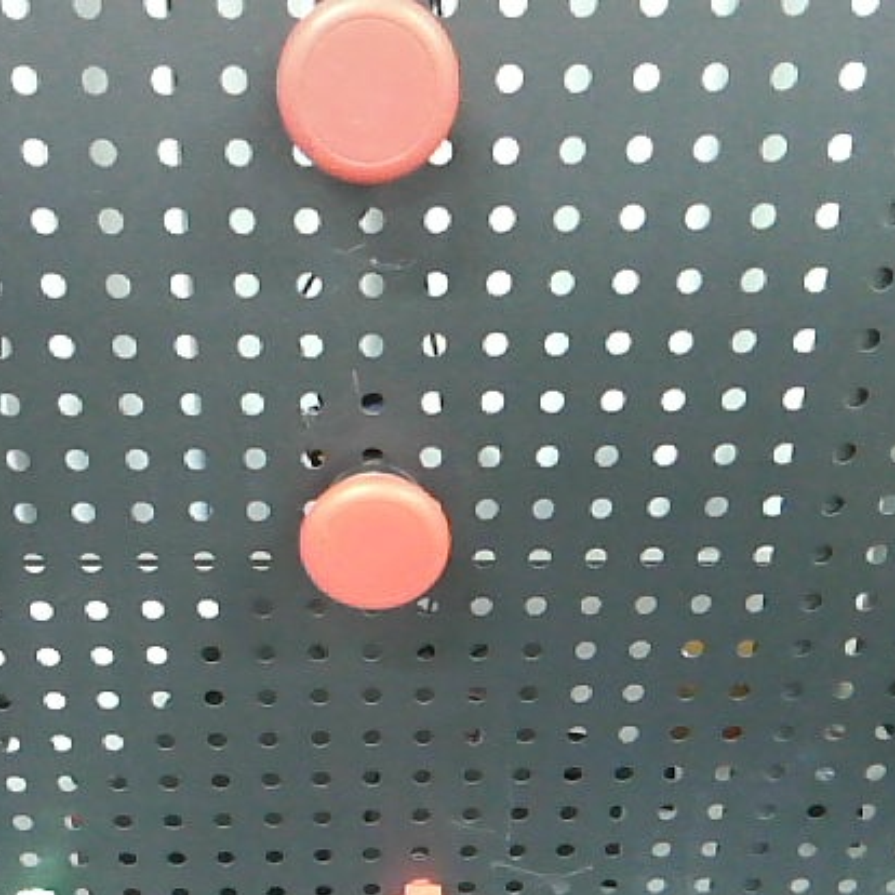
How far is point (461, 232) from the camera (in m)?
0.260
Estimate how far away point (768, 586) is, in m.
0.308
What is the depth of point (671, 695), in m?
0.322
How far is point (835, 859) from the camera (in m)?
0.352
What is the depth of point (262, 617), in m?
0.308
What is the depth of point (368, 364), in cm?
27.5
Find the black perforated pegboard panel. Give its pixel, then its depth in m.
(148, 563), 0.299 m
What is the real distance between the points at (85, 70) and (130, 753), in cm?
19.5
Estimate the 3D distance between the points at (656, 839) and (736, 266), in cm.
18.9
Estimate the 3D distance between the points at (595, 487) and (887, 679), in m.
0.116
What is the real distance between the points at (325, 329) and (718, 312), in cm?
10.0
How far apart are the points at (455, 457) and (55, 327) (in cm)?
10.9
